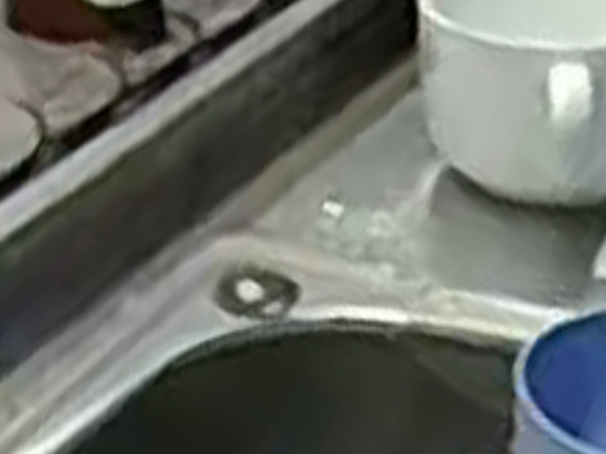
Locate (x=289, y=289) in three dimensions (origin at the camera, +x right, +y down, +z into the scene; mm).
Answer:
(-6, 28, 977)

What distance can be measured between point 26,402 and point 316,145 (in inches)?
11.06

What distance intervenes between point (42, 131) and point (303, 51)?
0.547 ft

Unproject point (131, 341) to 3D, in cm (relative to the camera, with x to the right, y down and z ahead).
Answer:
(-7.5, 5.0, 93.9)

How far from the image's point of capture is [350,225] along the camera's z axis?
3.413ft

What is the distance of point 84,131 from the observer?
1.100m

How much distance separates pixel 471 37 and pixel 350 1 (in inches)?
6.07

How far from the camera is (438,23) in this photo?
105.3cm

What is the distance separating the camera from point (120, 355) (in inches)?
36.71

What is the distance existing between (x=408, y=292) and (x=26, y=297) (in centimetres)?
17.4

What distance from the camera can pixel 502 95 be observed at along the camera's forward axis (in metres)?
1.065

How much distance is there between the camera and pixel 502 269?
0.990 m

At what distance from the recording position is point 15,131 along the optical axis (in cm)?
105.5

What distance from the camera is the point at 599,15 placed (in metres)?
1.077

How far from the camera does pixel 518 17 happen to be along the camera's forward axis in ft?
3.498

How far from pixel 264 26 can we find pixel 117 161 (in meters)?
0.164

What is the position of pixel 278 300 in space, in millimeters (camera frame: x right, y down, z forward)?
(-11, 33, 971)

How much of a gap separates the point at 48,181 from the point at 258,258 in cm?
11.5
